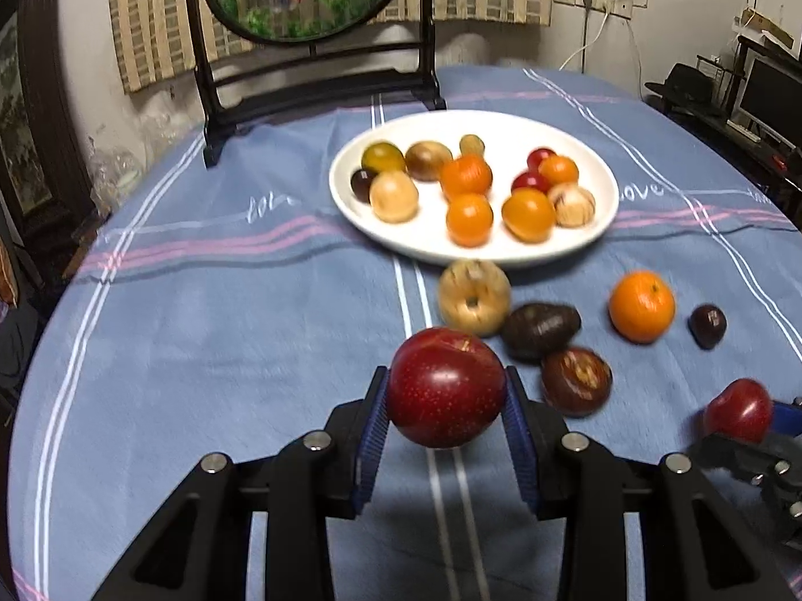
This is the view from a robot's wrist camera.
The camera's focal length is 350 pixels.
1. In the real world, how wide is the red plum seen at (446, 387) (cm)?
Best guess: 3.5 cm.
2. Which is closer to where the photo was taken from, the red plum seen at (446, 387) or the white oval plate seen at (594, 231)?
The red plum, it seems.
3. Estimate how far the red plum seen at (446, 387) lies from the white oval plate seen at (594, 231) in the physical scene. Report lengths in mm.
Approximately 185 mm.
